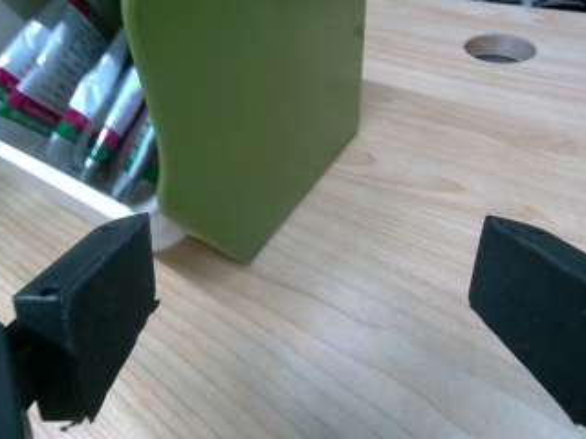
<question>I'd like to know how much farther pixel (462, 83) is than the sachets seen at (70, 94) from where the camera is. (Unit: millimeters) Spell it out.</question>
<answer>one hundred two millimetres</answer>
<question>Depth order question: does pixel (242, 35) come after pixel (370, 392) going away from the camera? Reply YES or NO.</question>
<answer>NO</answer>
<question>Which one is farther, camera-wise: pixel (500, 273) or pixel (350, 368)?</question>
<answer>pixel (350, 368)</answer>
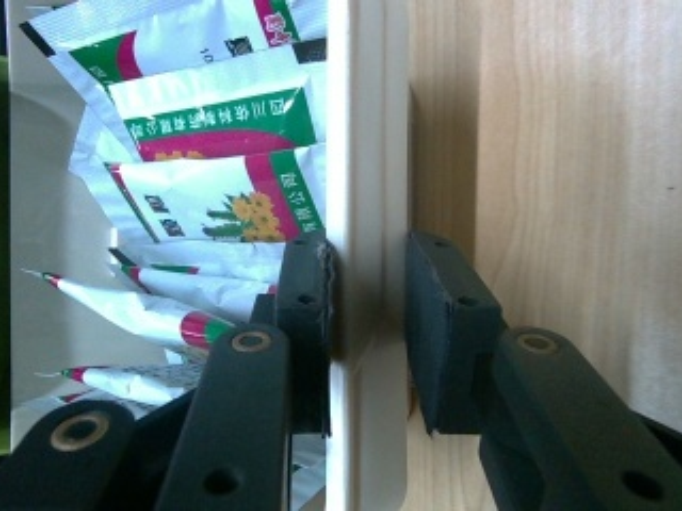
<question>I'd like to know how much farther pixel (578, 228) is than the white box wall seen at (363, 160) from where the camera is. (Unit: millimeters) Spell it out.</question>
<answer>twenty-six millimetres</answer>
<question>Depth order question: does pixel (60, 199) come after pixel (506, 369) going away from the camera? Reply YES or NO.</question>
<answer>YES</answer>
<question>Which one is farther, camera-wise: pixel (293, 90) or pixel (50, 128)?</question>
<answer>pixel (50, 128)</answer>
